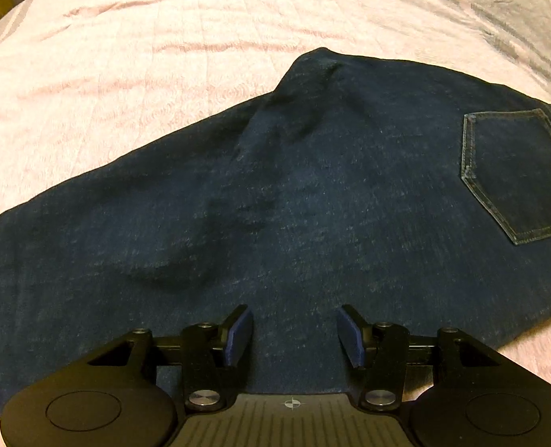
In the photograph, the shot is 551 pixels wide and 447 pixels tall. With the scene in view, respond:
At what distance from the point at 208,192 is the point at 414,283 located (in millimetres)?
132

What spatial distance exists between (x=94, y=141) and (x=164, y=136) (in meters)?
0.084

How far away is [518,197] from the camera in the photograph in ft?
0.546

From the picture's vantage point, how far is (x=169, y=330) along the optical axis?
0.147 meters

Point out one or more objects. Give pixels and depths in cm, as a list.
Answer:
- jeans (293,211): 17.7 cm

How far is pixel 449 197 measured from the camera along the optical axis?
171mm

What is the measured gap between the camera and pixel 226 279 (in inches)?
6.32

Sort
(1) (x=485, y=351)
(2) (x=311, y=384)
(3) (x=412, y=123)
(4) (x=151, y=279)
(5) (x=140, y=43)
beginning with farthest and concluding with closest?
(5) (x=140, y=43)
(3) (x=412, y=123)
(4) (x=151, y=279)
(2) (x=311, y=384)
(1) (x=485, y=351)

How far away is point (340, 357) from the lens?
136mm

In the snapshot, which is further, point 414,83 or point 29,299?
point 414,83

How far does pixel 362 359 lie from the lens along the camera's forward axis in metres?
0.087

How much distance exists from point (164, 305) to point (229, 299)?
3.6 centimetres

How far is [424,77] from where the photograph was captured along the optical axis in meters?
0.205

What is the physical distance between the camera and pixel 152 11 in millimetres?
366

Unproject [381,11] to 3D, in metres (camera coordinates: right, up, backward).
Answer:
(0.151, 0.317, -0.347)

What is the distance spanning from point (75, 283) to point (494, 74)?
486 mm

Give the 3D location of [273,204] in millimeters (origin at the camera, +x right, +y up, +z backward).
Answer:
(-1, 11, -180)

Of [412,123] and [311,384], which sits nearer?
[311,384]
